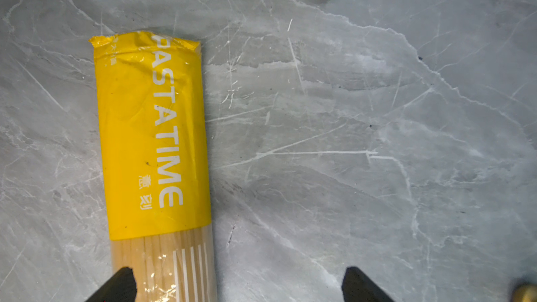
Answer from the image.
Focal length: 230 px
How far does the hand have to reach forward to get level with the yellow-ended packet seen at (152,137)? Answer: ~8.2 centimeters.
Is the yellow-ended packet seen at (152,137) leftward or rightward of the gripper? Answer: Left.
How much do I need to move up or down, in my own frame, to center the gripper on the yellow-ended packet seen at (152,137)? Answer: Up: 2.5 centimeters.
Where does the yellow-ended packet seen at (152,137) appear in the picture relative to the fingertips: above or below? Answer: Above.
